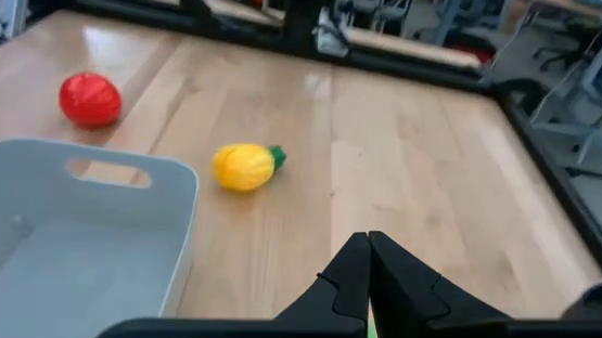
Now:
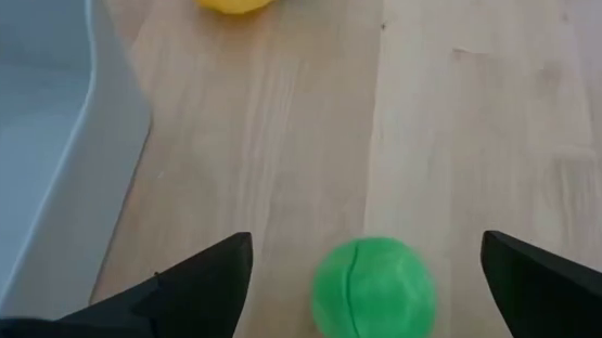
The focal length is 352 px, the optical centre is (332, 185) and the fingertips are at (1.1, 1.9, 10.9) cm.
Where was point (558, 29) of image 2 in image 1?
[436, 192]
